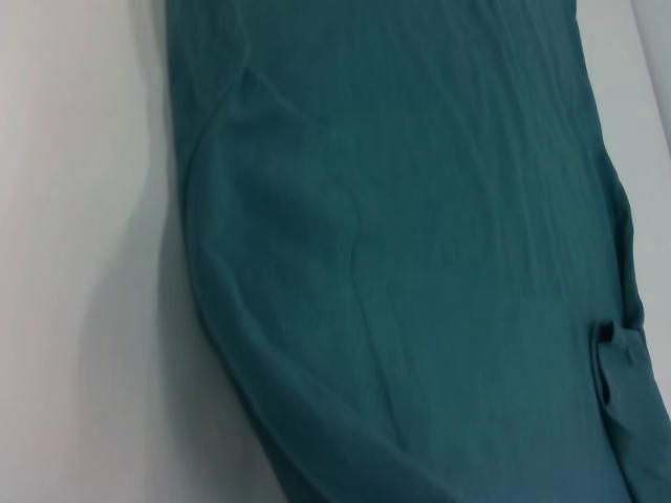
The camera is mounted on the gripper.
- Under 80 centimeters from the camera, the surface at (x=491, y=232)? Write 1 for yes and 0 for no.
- 1
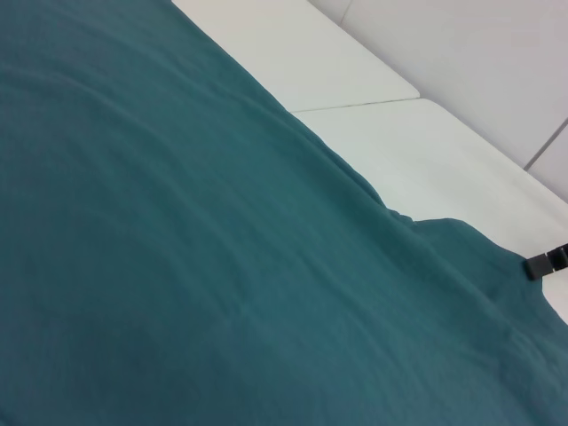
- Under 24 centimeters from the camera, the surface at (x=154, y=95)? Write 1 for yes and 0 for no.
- 0
